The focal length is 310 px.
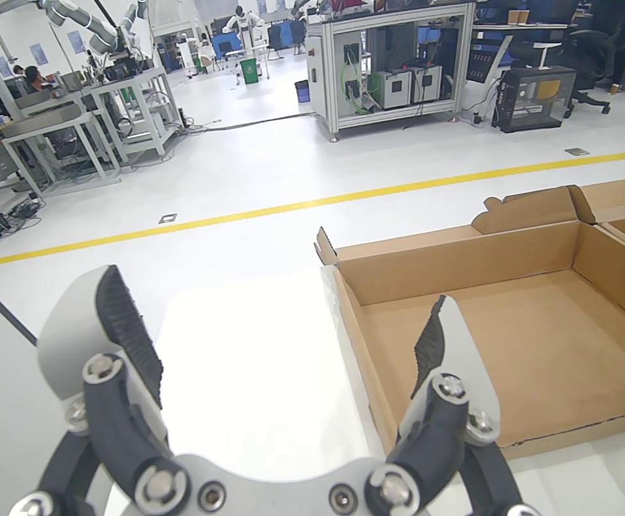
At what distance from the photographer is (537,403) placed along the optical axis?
0.943 ft

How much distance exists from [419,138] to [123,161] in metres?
3.19

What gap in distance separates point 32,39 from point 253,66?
134.54 inches

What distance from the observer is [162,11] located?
181.50 inches

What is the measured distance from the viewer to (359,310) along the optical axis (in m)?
0.38

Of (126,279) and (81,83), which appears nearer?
(126,279)

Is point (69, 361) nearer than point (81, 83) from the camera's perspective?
Yes

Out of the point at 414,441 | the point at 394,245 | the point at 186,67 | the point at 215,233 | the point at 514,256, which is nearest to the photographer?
the point at 414,441

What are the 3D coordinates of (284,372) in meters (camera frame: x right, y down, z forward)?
(-0.031, 0.130, 0.343)

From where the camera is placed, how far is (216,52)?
627.1 centimetres

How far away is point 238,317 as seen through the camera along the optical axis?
41.6 centimetres

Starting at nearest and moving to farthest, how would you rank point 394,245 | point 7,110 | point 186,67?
point 394,245
point 7,110
point 186,67

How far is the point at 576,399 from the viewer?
0.29 meters

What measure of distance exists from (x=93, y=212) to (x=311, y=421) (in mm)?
3008

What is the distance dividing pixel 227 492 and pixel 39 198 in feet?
13.38

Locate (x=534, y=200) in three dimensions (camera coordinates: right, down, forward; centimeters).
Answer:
(32.8, -8.5, 48.9)

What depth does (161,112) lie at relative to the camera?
148.02 inches

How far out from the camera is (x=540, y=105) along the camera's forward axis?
270.1cm

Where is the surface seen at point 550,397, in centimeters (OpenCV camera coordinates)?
(22.3, 13.0, 29.1)

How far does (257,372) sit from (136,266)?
178.3 centimetres

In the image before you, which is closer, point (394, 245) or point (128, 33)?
point (394, 245)

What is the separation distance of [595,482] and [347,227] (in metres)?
1.69

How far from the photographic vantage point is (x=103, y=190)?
114.76 inches
